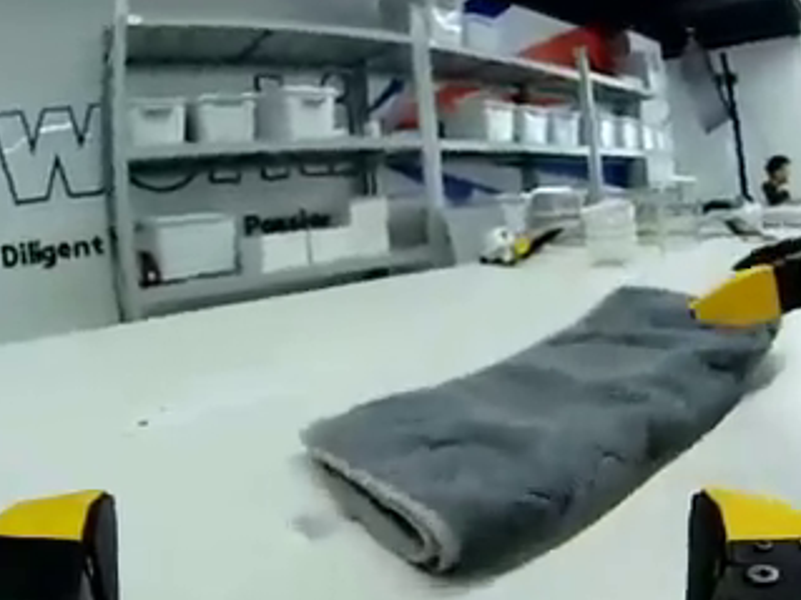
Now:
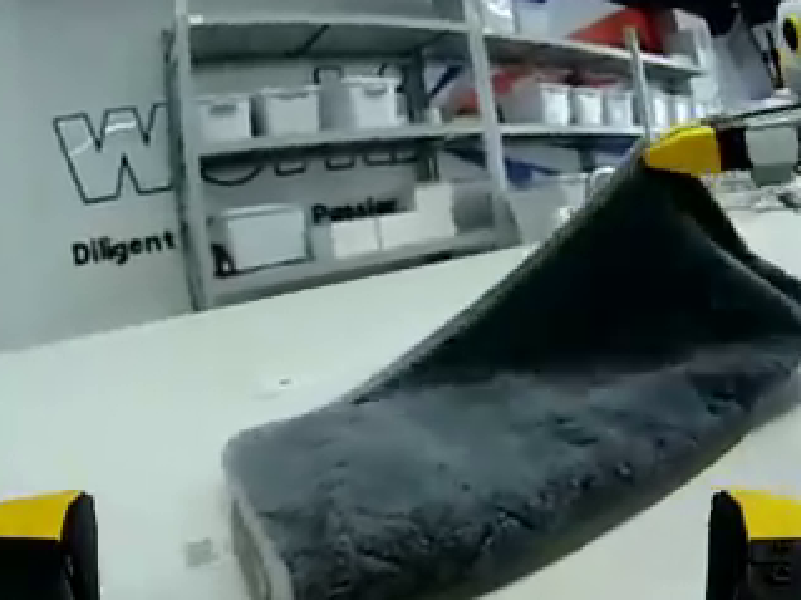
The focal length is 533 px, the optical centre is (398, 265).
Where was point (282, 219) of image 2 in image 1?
[213, 229]
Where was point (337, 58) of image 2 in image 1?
[277, 67]
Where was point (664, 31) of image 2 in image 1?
[616, 53]
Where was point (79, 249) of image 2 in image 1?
[7, 251]
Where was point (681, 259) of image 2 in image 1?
moved
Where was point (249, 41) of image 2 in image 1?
[189, 44]
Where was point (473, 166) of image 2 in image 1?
[411, 182]
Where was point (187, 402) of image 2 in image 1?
[35, 434]
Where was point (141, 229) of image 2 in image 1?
[71, 233]
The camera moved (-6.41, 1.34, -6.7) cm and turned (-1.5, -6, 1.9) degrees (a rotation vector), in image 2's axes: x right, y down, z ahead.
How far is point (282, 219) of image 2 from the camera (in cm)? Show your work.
Same point in image 1: (213, 229)
Lens distortion: too large to triangulate
Depth ~ 239.9 cm
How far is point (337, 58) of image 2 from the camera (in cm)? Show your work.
Same point in image 1: (277, 67)
Lens distortion: too large to triangulate
Depth ~ 292.6 cm
